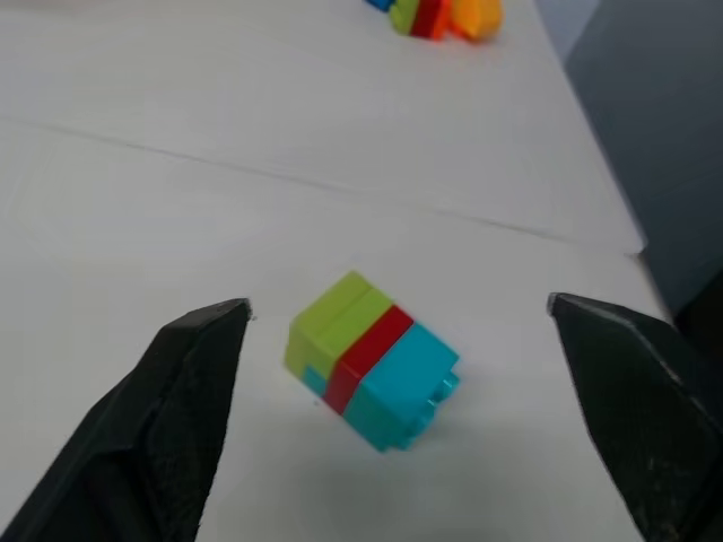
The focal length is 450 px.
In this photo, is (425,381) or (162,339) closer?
(162,339)

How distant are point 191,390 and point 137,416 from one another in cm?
1.0

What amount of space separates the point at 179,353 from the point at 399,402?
0.089 m

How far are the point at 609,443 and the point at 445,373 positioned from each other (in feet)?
0.250

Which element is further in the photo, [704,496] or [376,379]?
[376,379]

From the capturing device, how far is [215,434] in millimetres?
79

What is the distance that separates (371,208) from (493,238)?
0.238ft

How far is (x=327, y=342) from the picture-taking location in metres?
0.150

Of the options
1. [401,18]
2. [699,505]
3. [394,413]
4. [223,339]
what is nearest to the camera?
[699,505]

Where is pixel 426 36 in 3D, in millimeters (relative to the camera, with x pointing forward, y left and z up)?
(399, -64, 212)

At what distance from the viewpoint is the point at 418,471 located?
154 millimetres

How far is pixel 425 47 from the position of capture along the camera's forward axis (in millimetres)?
392

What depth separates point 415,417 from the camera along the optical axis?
0.142 meters

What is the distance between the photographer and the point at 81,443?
5.9cm

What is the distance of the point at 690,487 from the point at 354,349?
0.332ft

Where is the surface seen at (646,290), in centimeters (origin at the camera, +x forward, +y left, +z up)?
(25.8, -17.0, -1.1)

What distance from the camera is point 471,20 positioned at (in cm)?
39.5

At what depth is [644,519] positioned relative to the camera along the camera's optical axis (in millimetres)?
70

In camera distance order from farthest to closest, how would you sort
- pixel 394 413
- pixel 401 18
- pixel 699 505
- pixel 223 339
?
pixel 401 18, pixel 394 413, pixel 223 339, pixel 699 505

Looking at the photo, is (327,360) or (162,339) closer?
(162,339)

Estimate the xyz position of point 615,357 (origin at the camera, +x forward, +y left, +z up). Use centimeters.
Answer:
(7.8, -4.6, -1.5)

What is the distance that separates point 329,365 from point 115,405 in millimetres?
92

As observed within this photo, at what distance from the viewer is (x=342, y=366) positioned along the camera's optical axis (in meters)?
0.146
